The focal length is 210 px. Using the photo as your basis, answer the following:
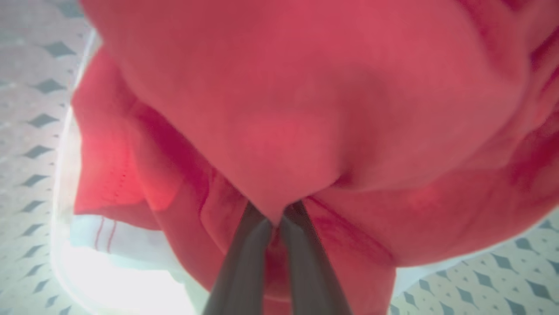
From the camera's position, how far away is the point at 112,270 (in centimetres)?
14.2

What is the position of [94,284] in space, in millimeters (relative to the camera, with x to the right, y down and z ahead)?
(-128, 81, 141)

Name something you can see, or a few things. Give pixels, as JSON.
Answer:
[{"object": "clothing", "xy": [305, 109]}]

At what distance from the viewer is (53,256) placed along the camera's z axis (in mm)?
131

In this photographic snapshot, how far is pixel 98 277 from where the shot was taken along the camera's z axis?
0.14m

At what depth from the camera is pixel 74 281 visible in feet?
0.45

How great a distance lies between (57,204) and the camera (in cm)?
12.0

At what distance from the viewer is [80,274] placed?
13.8 cm

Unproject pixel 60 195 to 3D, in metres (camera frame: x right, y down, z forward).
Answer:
(-0.130, 0.017, 0.120)

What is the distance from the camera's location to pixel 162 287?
152 mm

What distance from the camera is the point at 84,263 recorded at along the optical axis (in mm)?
137
